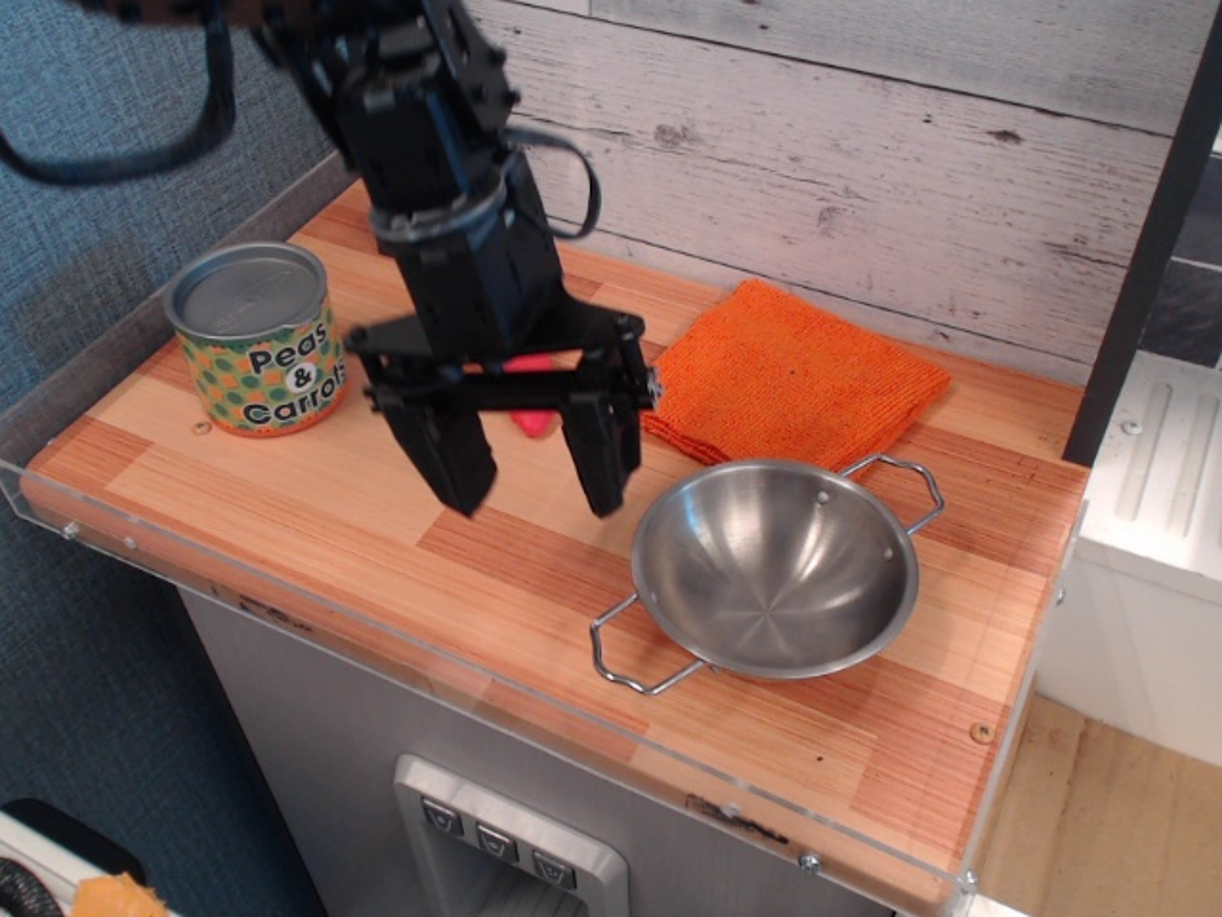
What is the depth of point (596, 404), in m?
0.342
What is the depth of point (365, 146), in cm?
31.0
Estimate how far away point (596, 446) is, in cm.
35.2
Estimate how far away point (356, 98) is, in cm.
30.7
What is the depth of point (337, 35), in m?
0.287
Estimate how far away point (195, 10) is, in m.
0.258
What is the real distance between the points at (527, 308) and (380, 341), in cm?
5.1
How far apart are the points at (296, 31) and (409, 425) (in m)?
0.127
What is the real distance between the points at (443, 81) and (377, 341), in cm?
9.2
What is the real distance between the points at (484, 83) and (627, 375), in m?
0.092
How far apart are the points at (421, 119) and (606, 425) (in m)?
0.102
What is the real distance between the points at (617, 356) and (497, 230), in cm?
5.2
